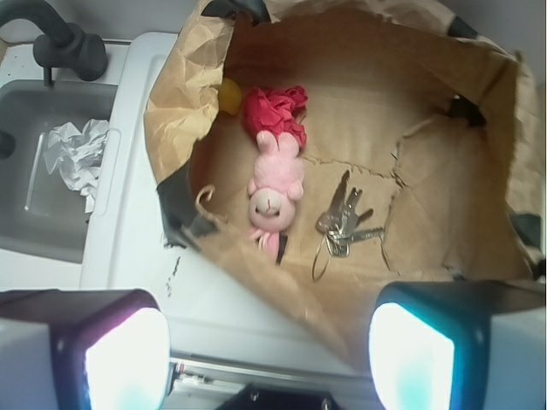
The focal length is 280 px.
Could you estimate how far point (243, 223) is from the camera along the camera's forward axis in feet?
0.816

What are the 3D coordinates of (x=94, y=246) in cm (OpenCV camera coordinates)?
(-15.3, 3.4, 25.4)

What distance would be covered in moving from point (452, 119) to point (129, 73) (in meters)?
0.312

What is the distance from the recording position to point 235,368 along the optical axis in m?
0.241

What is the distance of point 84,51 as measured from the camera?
253 millimetres

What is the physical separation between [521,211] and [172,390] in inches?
11.48

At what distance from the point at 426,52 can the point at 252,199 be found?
17.0cm

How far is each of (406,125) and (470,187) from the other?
0.080 meters

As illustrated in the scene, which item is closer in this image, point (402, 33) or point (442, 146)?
point (402, 33)

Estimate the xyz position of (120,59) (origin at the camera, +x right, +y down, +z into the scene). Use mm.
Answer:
(-147, -158, 285)

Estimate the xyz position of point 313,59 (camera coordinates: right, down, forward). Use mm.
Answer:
(47, -134, 248)

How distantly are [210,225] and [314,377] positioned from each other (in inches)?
7.45

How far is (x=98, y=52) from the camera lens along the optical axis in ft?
0.880

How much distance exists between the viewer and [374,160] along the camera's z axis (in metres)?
0.259

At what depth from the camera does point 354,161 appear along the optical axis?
25.9 centimetres

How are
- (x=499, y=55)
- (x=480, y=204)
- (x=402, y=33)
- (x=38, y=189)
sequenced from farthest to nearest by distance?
(x=38, y=189) > (x=480, y=204) > (x=402, y=33) > (x=499, y=55)

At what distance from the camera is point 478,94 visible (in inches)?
7.54

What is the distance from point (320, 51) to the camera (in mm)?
240

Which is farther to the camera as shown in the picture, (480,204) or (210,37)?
(480,204)

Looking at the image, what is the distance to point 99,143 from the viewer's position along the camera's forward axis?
293 millimetres

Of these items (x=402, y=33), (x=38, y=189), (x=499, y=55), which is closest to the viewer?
(x=499, y=55)

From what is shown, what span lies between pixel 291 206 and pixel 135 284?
15.7 cm

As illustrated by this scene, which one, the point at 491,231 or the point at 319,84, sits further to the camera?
the point at 319,84
